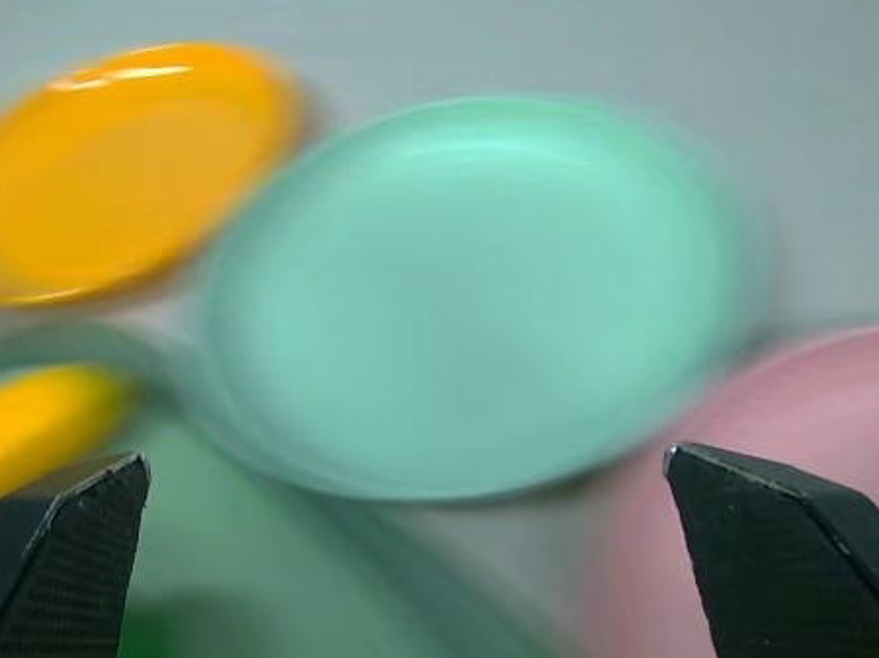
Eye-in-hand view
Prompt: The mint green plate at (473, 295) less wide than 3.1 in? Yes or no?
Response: No

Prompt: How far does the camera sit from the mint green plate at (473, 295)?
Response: 26.8 cm

